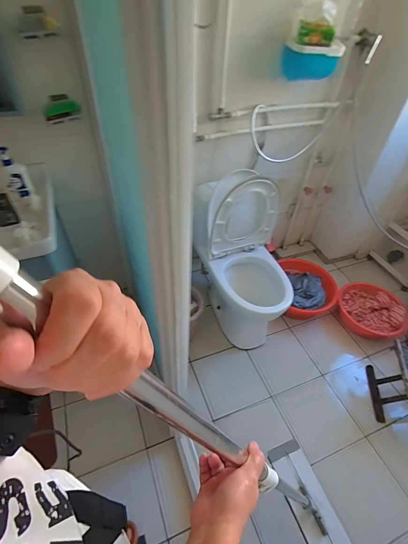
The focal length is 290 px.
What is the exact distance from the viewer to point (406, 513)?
109.6cm

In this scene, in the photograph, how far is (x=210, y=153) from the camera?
1.427m

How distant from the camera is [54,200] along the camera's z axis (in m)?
1.213

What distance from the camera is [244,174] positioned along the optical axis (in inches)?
47.30

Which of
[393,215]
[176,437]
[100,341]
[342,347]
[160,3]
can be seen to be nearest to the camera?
[100,341]

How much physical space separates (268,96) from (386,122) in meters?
0.647

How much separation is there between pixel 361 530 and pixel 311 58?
6.001ft

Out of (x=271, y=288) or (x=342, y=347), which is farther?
(x=342, y=347)

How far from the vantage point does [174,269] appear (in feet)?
1.654

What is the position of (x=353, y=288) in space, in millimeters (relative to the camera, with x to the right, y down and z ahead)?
(922, 100, 1793)

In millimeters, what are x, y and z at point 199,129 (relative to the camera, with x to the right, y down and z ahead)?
(-20, -638, 1304)

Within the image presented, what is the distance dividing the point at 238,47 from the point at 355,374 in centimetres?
158.1

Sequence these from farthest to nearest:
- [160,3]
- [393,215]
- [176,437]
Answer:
[393,215]
[176,437]
[160,3]

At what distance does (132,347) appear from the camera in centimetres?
16.8

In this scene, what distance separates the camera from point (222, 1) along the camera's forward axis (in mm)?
1068

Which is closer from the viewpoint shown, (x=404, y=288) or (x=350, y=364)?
(x=350, y=364)

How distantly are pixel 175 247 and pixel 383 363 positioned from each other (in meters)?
1.490

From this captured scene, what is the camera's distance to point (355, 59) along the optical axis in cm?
135.1

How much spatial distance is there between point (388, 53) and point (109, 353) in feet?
5.991

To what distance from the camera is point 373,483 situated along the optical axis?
3.830 ft

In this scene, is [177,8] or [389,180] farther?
[389,180]

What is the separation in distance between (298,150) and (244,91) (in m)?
0.456

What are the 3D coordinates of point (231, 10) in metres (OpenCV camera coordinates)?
(0.107, -1.018, 1.133)
